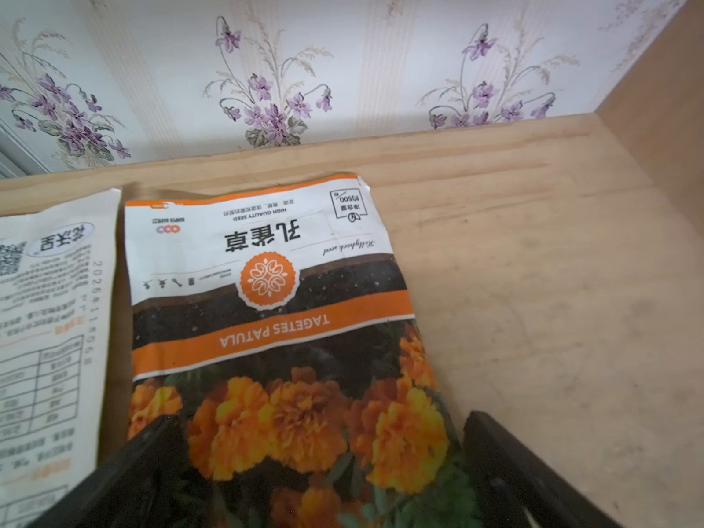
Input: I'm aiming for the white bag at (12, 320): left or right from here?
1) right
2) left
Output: 2
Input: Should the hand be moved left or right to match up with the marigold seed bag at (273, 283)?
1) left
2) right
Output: 1
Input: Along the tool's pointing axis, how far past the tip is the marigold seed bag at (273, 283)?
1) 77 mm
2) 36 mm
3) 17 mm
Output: 2
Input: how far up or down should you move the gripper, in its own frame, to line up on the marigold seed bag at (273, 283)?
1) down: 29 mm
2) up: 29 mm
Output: 2
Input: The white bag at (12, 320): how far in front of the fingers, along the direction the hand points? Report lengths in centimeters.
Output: 2.7 cm
